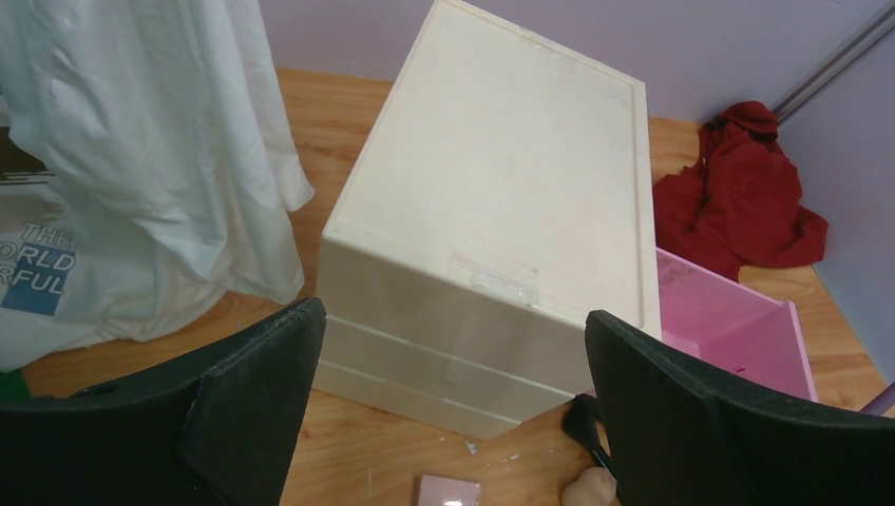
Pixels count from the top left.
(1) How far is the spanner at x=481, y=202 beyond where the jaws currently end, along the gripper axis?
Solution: Not found
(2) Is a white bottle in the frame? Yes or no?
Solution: No
(3) Does this frame include the cream chest? Yes or no?
Solution: Yes
